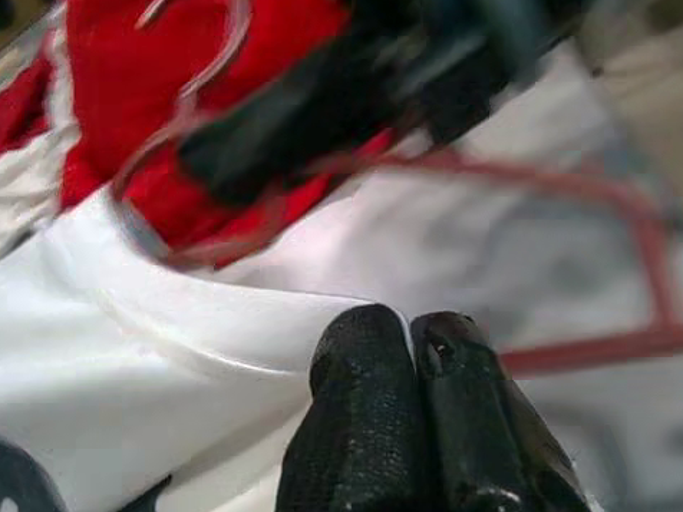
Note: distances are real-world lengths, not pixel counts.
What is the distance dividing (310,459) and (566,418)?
16.8cm

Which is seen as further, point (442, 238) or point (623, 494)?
point (442, 238)

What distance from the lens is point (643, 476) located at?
0.180 metres

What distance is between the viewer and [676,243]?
217mm

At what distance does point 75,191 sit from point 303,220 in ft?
0.588

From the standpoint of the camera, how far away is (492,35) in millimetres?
158

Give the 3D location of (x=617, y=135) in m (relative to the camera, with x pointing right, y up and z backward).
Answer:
(0.124, 0.054, -0.260)

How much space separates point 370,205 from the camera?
322 millimetres

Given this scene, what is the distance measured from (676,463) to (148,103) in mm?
353

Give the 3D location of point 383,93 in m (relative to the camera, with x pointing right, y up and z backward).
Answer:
(0.013, 0.047, -0.174)

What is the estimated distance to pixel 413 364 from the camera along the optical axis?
0.077 metres

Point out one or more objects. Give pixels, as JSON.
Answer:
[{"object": "hook", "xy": [240, 16]}]

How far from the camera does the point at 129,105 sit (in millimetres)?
391

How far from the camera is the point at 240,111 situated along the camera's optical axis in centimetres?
18.9

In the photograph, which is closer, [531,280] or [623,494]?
[623,494]

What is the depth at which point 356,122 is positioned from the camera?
18.3 centimetres

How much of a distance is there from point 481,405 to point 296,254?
27.2 centimetres

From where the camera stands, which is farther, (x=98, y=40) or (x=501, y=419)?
(x=98, y=40)
